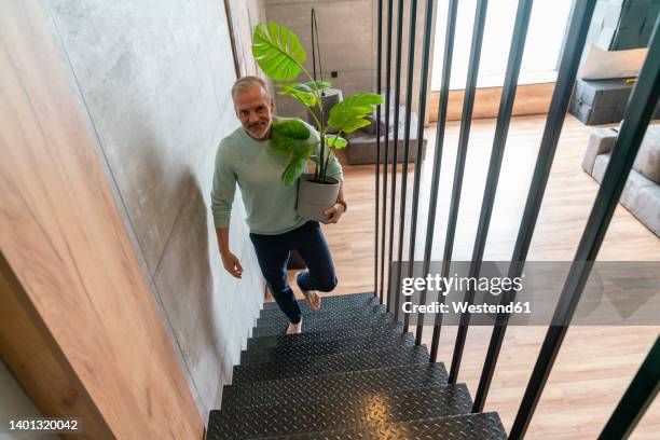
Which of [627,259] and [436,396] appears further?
[627,259]

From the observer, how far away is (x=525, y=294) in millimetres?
3291

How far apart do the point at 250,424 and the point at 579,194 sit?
173 inches

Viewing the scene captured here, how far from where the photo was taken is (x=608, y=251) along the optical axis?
373 cm

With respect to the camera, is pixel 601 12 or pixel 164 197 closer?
pixel 164 197

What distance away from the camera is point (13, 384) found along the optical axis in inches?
29.0

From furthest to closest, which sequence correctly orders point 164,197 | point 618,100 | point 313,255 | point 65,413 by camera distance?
point 618,100
point 313,255
point 164,197
point 65,413

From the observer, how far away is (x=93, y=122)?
0.96 meters

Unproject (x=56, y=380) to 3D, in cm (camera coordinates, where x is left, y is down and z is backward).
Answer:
(51, 30, -73)

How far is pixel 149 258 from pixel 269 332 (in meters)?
1.60

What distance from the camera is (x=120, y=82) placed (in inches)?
44.1

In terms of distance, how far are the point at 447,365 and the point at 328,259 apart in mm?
1245

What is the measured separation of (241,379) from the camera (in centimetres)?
206

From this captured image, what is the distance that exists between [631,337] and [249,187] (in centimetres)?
295

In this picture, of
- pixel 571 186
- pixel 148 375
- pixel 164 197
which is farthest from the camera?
pixel 571 186

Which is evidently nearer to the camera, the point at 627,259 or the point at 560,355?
the point at 560,355

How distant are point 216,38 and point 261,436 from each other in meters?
2.11

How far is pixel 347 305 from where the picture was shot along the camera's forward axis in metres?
2.91

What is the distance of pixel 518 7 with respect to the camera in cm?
88

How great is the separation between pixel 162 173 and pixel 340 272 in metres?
2.50

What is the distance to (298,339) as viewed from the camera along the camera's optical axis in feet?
7.61

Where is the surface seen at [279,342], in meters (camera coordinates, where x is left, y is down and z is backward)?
(0.29, 0.72, -2.31)

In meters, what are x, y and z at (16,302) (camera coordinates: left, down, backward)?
(0.50, 0.13, -0.63)
